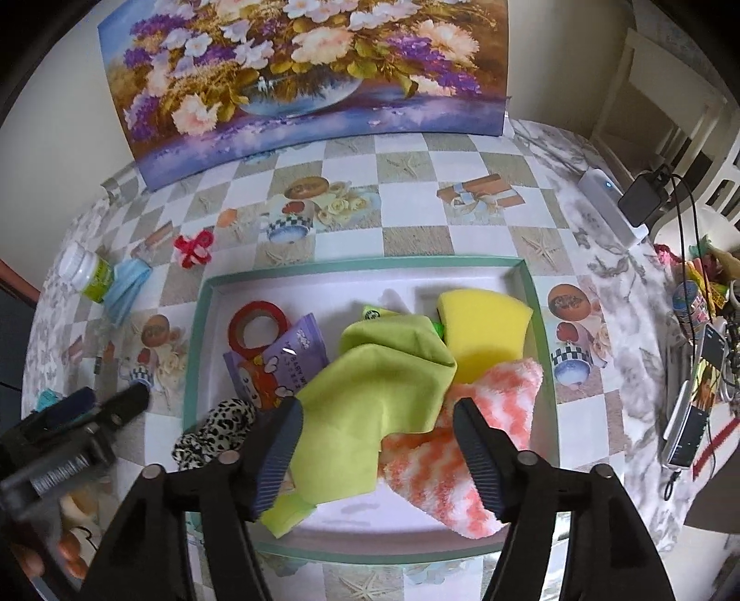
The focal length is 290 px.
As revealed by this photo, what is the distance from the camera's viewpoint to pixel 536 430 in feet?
0.62

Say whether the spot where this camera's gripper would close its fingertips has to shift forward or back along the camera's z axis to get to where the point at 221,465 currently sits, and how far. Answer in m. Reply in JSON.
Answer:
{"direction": "back", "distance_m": 0.060}

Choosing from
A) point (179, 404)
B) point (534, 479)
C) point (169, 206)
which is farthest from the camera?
point (169, 206)

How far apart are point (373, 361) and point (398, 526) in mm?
135

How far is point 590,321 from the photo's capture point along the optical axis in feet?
0.72

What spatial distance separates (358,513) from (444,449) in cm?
9.5

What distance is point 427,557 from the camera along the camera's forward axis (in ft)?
0.49

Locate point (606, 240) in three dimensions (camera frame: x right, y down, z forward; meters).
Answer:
(0.282, -0.104, 0.249)

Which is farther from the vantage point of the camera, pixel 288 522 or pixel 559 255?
pixel 559 255

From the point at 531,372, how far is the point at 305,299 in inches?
7.33

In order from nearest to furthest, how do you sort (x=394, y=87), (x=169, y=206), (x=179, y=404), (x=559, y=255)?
(x=179, y=404)
(x=559, y=255)
(x=394, y=87)
(x=169, y=206)

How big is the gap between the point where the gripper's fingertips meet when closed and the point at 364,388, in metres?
0.03

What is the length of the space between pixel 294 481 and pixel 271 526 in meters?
0.06

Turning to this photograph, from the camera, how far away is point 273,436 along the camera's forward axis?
3.35 inches

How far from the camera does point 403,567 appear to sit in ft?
0.54

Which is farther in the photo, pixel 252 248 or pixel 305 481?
pixel 252 248

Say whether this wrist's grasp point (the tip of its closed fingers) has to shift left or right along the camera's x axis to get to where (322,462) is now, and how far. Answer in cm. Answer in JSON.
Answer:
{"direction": "left", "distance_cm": 3.2}

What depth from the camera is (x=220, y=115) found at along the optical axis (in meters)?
0.27

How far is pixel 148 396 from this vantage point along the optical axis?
5.12 inches

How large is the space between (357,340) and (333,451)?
0.243 feet

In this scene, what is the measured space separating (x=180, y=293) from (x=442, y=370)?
0.29m

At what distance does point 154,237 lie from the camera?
0.30 meters

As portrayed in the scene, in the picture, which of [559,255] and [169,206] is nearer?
[559,255]

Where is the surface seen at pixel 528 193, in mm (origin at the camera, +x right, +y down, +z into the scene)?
(180, -155, 273)

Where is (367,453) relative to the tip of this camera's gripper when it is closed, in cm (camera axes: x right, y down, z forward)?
(-0.6, 4.4, 3.8)

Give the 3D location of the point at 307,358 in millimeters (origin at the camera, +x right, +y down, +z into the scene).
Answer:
(-45, 22, 184)

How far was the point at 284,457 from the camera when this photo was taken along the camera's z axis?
9.0cm
